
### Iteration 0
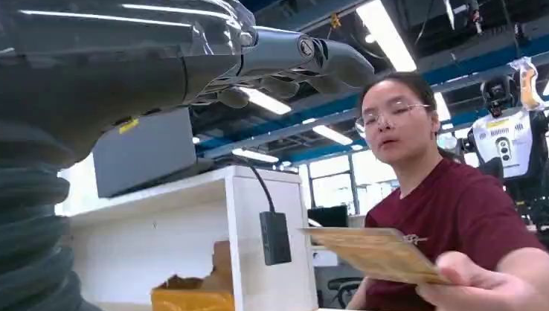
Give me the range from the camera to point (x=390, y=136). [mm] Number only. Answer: 674
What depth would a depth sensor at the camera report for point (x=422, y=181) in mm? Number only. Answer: 682

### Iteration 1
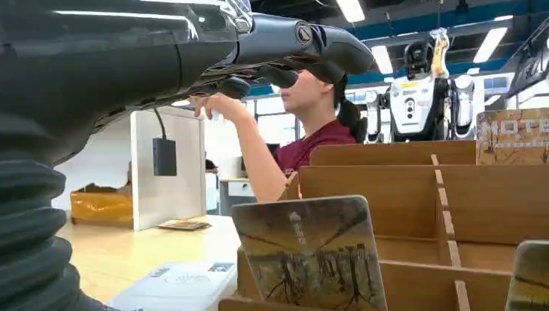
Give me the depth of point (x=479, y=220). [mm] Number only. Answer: 229
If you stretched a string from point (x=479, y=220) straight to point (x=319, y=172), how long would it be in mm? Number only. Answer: 129
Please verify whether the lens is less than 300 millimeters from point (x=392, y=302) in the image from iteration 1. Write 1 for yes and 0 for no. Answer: 1
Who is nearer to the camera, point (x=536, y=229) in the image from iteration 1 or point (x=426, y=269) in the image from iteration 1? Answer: point (x=426, y=269) in the image from iteration 1
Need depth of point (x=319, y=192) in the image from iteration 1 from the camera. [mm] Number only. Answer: 281
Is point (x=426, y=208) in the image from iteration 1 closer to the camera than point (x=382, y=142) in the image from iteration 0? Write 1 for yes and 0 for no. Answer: 1
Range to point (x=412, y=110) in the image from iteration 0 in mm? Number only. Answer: 663
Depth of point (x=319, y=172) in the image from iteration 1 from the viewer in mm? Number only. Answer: 280
